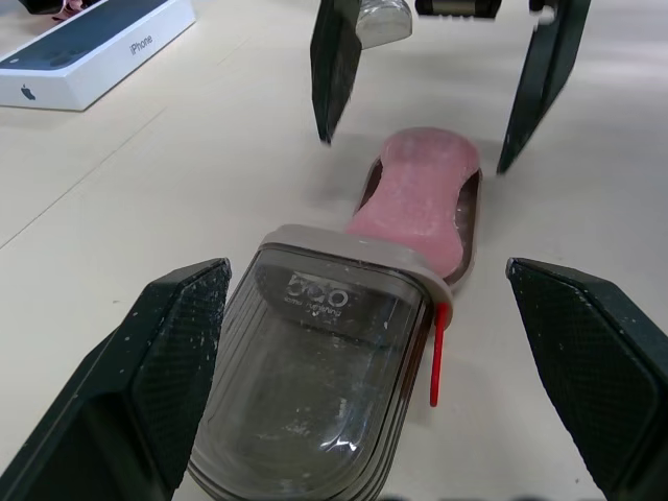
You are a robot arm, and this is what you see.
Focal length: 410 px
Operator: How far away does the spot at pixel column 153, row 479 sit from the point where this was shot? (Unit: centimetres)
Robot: 6.4 cm.
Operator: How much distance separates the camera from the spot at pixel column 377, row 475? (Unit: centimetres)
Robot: 10.1 cm.
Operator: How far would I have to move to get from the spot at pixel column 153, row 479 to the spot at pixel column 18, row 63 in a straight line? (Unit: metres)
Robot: 0.361 m.
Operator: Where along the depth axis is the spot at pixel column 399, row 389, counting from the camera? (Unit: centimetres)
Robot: 10.8 cm.
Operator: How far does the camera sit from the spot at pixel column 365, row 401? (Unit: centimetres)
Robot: 10.5 cm.
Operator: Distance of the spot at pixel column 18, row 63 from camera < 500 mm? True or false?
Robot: True.
